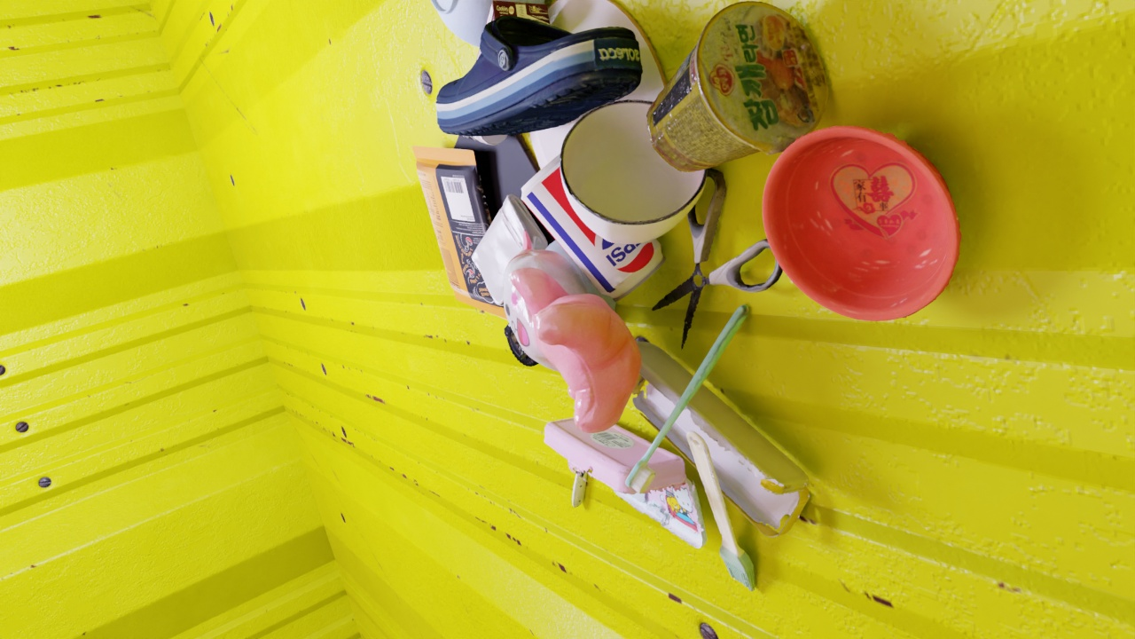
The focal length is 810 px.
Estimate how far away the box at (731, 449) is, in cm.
72.6
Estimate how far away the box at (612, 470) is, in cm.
84.4
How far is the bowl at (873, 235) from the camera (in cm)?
51.8
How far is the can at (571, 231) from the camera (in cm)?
73.4
